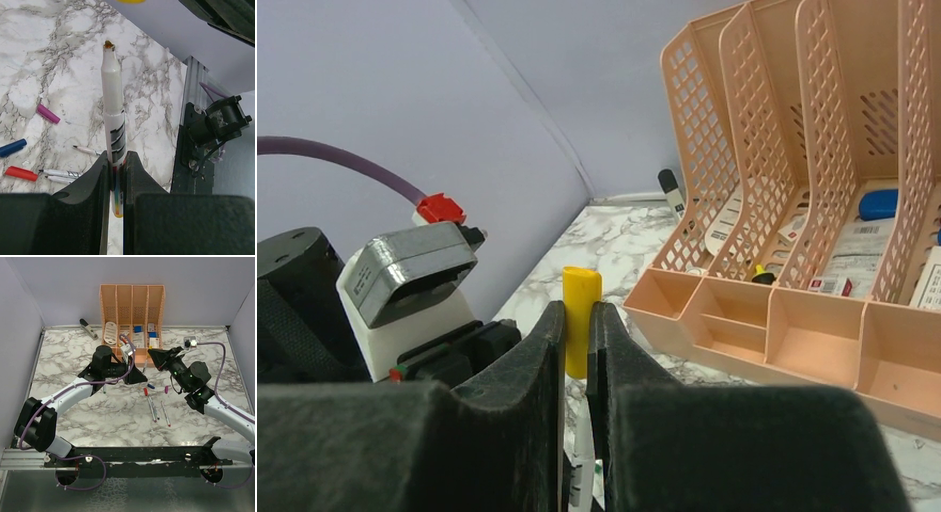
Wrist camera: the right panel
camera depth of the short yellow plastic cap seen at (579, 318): 13.9 centimetres
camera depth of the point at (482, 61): 76.1 centimetres
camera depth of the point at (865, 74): 45.5 centimetres
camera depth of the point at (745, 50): 48.1 centimetres
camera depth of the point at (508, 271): 83.5 centimetres
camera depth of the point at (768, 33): 48.2 centimetres
